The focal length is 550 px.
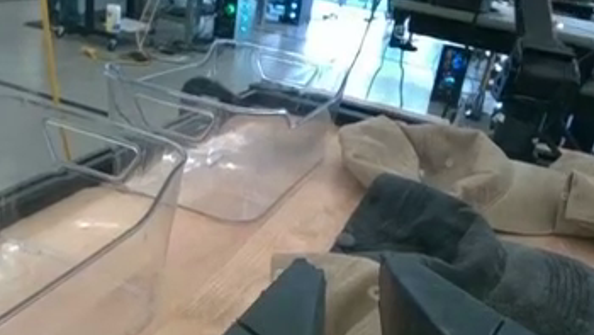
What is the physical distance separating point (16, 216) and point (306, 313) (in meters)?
0.41

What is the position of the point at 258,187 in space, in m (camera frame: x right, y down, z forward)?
(-0.037, 0.020, 0.532)

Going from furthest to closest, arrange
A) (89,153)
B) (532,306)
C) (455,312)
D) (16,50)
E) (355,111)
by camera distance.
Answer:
(16,50) > (355,111) > (89,153) > (532,306) > (455,312)

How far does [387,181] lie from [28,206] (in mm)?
297

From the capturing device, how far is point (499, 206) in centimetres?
53.7

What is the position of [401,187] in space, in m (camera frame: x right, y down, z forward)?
(0.090, 0.018, 0.475)

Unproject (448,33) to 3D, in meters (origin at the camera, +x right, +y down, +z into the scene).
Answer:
(0.312, -0.275, 1.132)

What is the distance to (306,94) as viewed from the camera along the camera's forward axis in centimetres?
83.0

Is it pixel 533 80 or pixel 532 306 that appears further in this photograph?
pixel 533 80

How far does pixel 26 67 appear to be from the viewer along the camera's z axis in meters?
3.30

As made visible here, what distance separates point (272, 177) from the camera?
1.827 ft

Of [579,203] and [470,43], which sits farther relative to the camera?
[470,43]

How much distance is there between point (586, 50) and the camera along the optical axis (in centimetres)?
103.1

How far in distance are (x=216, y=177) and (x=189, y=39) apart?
308.6cm

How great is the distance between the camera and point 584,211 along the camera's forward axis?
0.52 meters

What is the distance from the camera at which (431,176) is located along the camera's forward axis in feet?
1.85

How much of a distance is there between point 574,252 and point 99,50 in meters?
3.59

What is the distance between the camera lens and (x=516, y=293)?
376 millimetres

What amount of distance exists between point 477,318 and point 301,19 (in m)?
4.18

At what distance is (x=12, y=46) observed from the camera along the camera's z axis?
3.66m

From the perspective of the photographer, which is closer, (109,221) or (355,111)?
(109,221)

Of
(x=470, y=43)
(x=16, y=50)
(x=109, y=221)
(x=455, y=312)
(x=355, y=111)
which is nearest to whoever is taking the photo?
(x=455, y=312)

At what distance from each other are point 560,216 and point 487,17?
0.66 meters
